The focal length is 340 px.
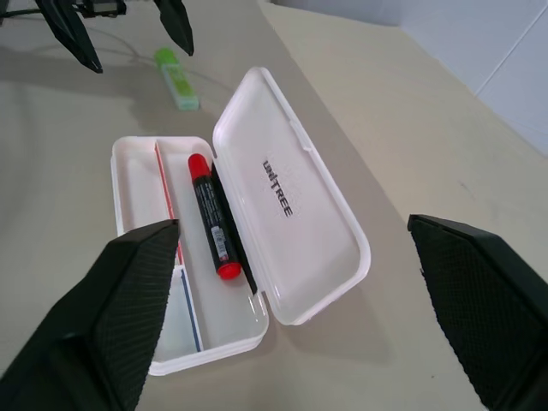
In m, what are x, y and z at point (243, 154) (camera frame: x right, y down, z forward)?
(-0.021, -0.042, 0.282)

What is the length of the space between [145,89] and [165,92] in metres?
0.022

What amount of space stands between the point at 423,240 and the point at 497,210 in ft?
1.473

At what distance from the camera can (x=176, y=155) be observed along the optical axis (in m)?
0.319

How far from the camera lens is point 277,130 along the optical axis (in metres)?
0.250

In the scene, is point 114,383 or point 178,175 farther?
point 178,175

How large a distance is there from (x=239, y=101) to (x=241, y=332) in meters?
0.183

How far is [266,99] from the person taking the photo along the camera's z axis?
0.862ft

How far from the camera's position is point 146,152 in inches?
12.21

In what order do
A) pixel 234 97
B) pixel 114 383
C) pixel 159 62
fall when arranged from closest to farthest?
1. pixel 114 383
2. pixel 234 97
3. pixel 159 62

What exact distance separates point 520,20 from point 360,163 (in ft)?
1.688

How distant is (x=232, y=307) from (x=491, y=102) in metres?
0.725

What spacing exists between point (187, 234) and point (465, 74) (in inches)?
29.11

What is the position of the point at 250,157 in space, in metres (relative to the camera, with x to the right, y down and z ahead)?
(-0.015, -0.038, 0.275)

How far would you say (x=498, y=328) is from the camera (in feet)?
0.212

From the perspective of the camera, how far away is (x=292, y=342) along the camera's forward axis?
253 millimetres

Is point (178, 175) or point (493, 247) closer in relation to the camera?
point (493, 247)

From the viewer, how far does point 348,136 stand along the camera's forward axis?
17.99 inches

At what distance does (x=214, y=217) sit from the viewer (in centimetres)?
26.4

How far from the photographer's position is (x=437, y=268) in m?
0.086

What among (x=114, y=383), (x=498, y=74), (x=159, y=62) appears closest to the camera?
(x=114, y=383)

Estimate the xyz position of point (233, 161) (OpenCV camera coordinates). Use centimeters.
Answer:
(-3.1, -3.8, 29.1)
